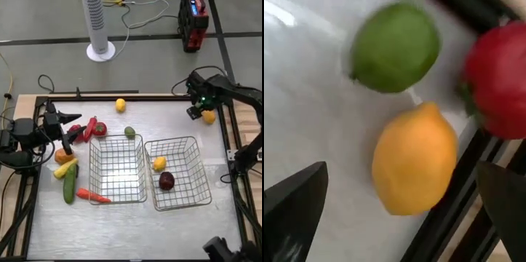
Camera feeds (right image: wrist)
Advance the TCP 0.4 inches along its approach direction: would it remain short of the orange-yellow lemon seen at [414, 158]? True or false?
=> true
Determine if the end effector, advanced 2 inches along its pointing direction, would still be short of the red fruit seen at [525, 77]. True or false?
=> false
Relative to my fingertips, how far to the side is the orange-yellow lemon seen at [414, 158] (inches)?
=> 0.3 inches to the right
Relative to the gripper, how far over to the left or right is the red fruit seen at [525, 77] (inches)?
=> 2.4 inches to the right
